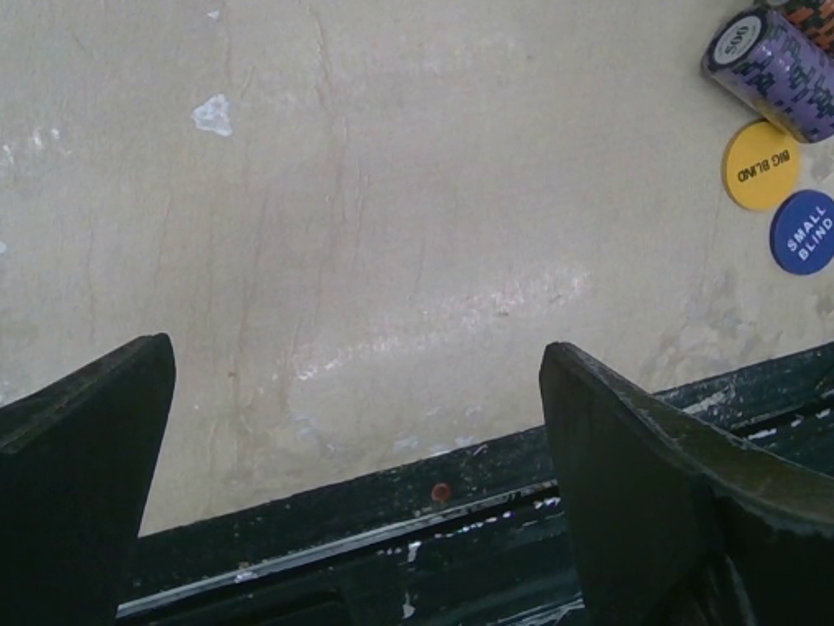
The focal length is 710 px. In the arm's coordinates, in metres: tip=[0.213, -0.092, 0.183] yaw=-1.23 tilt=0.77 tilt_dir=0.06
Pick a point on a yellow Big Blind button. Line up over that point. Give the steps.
Yellow Big Blind button: at (760, 165)
Spot straight below the gripper: (265, 247)
Gap right in the image ≈ 0.262 m
Gap up in the image ≈ 0.040 m
Image right, in the arm's axes = (cos(yaw), sin(yaw)) = (cos(-1.23), sin(-1.23)) = (0.334, -0.942)
Image up, in the arm's axes = (-sin(yaw), cos(yaw)) = (0.942, 0.334)
Move = gap right × image right + gap up × image up = 0.262 × (0.334, -0.942) + 0.040 × (0.942, 0.334) = (0.125, -0.233) m
Goal = tip + move = (0.213, -0.092) + (0.125, -0.233) = (0.338, -0.325) m
Distance to move = √(0.125² + (-0.233)²) = 0.264 m
Already lined up (within 0.02 m)? 0.264 ≥ 0.02, so no
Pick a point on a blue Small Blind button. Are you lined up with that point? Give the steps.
Blue Small Blind button: at (805, 233)
Spot straight below the gripper: (265, 247)
Gap right in the image ≈ 0.297 m
Gap up in the image ≈ 0.002 m
Image right, in the arm's axes = (cos(yaw), sin(yaw)) = (cos(-1.23), sin(-1.23)) = (0.334, -0.942)
Image up, in the arm's axes = (-sin(yaw), cos(yaw)) = (0.942, 0.334)
Move = gap right × image right + gap up × image up = 0.297 × (0.334, -0.942) + 0.002 × (0.942, 0.334) = (0.101, -0.279) m
Goal = tip + move = (0.213, -0.092) + (0.101, -0.279) = (0.314, -0.371) m
Distance to move = √(0.101² + (-0.279)²) = 0.297 m
Lined up (within 0.02 m)? 0.297 ≥ 0.02, so no
